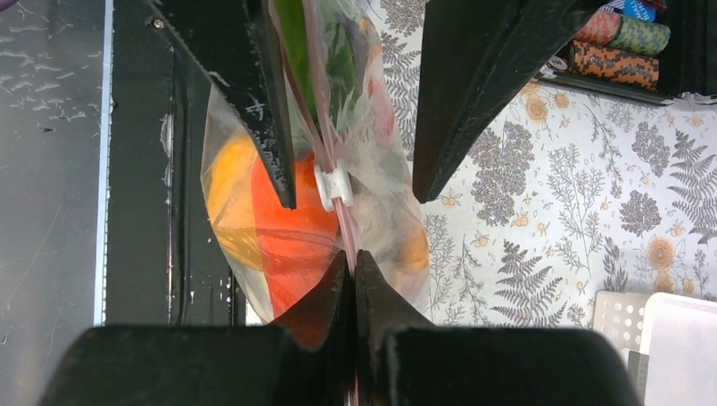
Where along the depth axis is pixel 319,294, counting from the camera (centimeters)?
9.6 cm
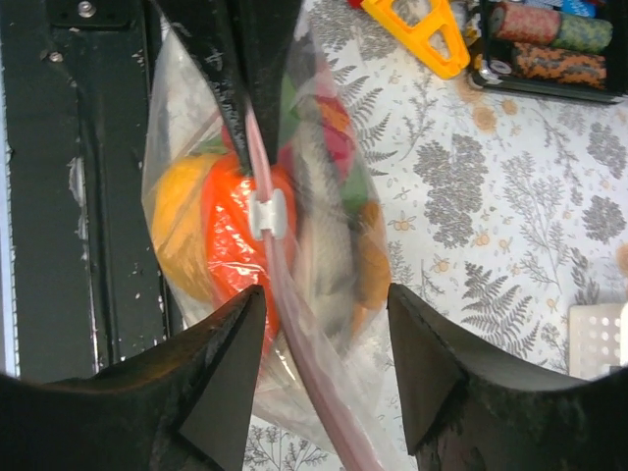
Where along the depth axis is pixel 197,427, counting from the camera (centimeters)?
7.4 cm
